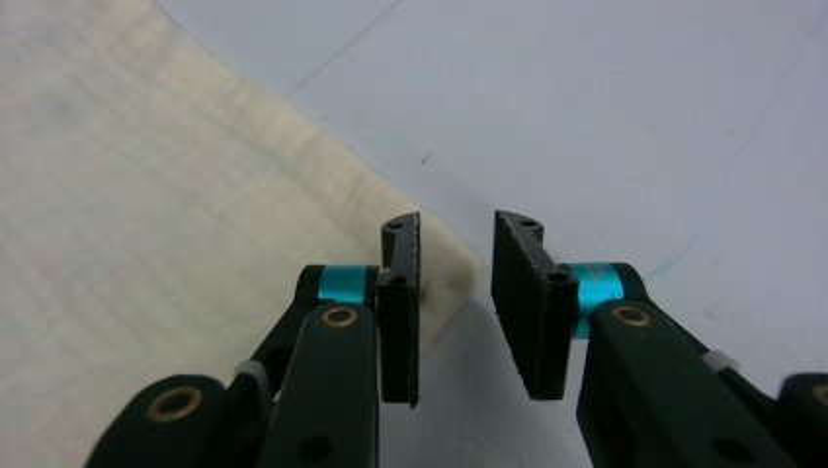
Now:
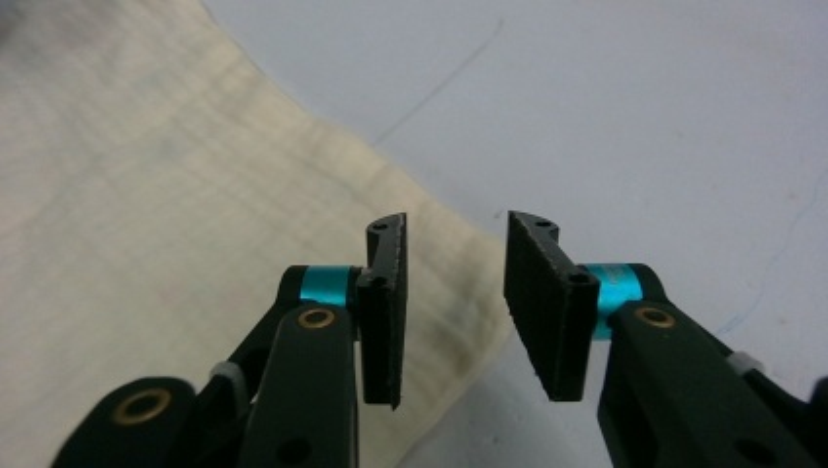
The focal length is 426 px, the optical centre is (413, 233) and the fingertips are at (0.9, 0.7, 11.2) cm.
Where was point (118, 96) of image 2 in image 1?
[6, 55]
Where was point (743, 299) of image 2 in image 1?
[677, 239]
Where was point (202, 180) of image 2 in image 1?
[102, 144]
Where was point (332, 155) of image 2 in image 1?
[258, 120]
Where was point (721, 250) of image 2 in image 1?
[657, 191]
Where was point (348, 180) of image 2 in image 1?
[275, 148]
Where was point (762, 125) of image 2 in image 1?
[702, 64]
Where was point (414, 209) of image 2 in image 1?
[351, 182]
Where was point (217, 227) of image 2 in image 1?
[117, 195]
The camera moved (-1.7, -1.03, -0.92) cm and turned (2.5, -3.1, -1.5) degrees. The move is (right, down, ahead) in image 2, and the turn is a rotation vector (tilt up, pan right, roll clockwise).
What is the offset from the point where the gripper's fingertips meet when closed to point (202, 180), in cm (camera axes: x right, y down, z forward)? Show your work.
Match in image 1: (102, 144)
Lens distortion: small
Corrected for the turn = (102, 144) rotated by (-2.5, 3.1, 1.5) degrees = (140, 159)
Parallax in x = 140 - 202 = -62 px
Pixels from centre = 140 - 413 = -273 px
Depth = (focal length * move right - pixels from centre * move ahead) / parallax = (426 * (-1.7) - (-273) * (-0.92)) / (-62) = (-724.2 - 251.16) / (-62) = -975.36 / (-62) = 15.7 cm
Right of the camera = (x - centre x) * depth / focal length = (202 - 413) * 15.7 / 426 = -7.8 cm
Down from the camera = (y - centre y) * depth / focal length = (180 - 233) * 15.7 / 426 = -2.0 cm
From the fingertips = (right, down, depth) - fingertips = (-7.8, -2.0, 15.7) - (0.9, 0.7, 11.2) = (-8.7, -2.7, 4.5) cm
Is that point where the fingertips would close? no
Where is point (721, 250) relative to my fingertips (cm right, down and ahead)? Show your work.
Match in image 1: (657, 191)
Lens distortion: small
Corrected for the turn = (657, 191) rotated by (-2.5, 3.1, 1.5) degrees = (689, 216)
Parallax in y = 216 - 250 = -34 px
Pixels from centre = 216 - 233 = -17 px
Depth = (focal length * move down - pixels from centre * move ahead) / parallax = (426 * (-1.03) - (-17) * (-0.92)) / (-34) = (-438.78 - 15.64) / (-34) = -454.42 / (-34) = 13.4 cm
Right of the camera = (x - centre x) * depth / focal length = (721 - 413) * 13.4 / 426 = 9.7 cm
Down from the camera = (y - centre y) * depth / focal length = (250 - 233) * 13.4 / 426 = 0.5 cm
From the fingertips = (right, down, depth) - fingertips = (9.7, 0.5, 13.4) - (0.9, 0.7, 11.2) = (8.8, -0.2, 2.2) cm
Is that point where the fingertips would close? no
